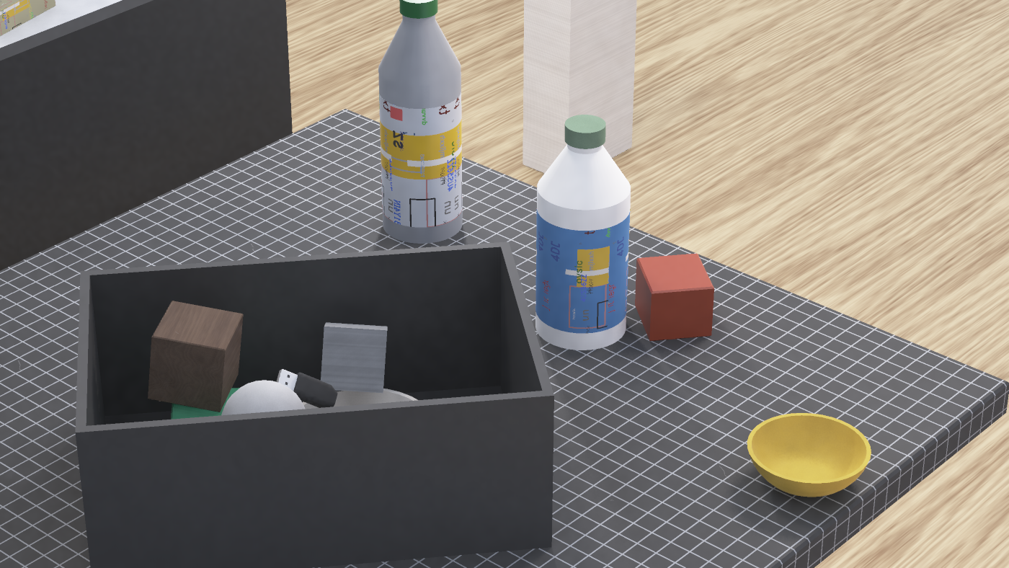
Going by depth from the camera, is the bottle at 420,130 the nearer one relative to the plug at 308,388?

no

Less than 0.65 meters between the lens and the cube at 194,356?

no

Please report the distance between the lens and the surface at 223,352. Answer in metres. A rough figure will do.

~1.5 meters

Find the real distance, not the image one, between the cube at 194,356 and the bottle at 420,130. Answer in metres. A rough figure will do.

~0.4 meters

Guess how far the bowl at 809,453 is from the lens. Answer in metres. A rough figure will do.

~1.6 meters

